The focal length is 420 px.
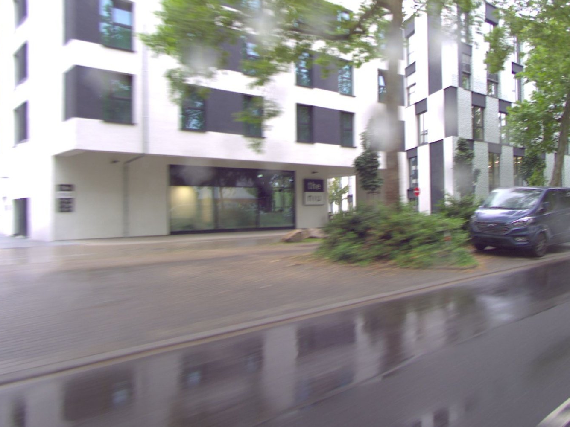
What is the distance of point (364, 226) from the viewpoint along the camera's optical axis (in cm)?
1108

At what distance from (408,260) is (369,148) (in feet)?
44.8

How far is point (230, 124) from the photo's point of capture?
20.9 m

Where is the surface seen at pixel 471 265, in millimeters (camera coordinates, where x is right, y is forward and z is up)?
(4187, 9324, -1122)

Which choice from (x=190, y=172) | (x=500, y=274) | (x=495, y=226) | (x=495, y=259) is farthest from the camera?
(x=190, y=172)

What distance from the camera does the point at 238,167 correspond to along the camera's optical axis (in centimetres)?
2454

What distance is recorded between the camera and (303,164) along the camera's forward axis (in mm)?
26910

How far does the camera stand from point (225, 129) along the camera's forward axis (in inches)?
817

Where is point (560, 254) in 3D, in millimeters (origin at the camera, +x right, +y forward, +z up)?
(7750, 11504, -1119)

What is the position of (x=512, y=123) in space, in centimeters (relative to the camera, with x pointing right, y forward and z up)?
(1145, 2053, 438)

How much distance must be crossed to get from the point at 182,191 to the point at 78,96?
53.7 meters

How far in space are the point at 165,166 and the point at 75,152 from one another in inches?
175

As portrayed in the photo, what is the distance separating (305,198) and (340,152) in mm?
3785

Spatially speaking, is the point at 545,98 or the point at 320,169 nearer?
the point at 545,98

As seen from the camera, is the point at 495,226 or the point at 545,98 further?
the point at 545,98

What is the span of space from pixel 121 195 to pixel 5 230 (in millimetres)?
11236

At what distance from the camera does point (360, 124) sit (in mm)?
25647

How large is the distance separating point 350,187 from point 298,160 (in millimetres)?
27313

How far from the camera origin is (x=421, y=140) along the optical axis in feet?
119

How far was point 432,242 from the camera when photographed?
32.7 feet

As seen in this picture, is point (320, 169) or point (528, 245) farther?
point (320, 169)

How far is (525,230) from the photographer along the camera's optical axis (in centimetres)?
1116

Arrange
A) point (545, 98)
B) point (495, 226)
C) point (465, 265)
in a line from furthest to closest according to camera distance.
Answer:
1. point (545, 98)
2. point (495, 226)
3. point (465, 265)
